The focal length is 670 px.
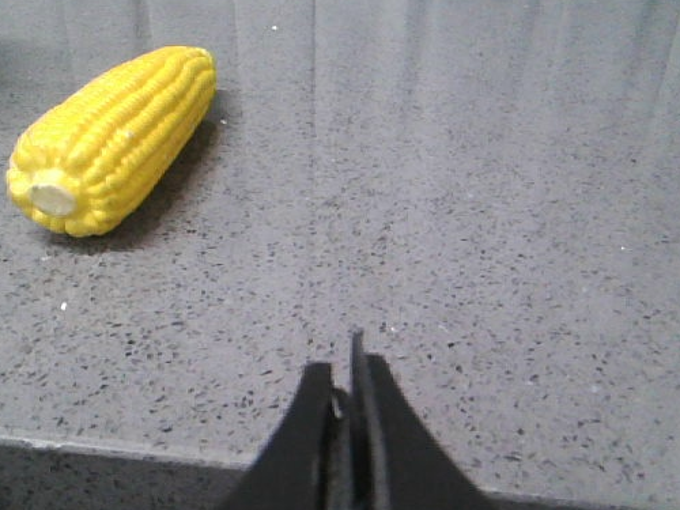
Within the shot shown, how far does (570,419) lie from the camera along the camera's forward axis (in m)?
0.20

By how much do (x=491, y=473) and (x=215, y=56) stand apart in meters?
0.38

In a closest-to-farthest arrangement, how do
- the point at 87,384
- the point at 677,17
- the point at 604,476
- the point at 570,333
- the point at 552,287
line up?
the point at 604,476
the point at 87,384
the point at 570,333
the point at 552,287
the point at 677,17

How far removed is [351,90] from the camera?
0.43 meters

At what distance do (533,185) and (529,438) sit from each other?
16.4cm

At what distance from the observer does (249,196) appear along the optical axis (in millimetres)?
309

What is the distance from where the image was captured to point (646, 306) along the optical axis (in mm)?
251

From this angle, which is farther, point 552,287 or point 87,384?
point 552,287

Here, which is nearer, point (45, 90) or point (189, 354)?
point (189, 354)

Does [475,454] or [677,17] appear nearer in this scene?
[475,454]

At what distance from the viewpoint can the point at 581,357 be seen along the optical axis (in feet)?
0.74

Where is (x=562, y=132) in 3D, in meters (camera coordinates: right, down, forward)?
(0.128, -0.071, 0.387)

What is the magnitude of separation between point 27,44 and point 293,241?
33.1 centimetres

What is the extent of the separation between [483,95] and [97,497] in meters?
0.34

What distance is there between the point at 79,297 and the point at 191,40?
326 millimetres

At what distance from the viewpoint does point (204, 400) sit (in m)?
0.20

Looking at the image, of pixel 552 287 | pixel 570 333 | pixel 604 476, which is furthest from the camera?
pixel 552 287

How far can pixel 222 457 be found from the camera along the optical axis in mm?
186

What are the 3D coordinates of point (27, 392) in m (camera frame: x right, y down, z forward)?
(-0.094, 0.041, 0.204)

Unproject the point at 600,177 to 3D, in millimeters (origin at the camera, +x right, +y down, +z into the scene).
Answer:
(131, -39, 340)

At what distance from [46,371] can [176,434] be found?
0.05 metres

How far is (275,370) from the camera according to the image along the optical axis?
215 millimetres

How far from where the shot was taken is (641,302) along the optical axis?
0.25m
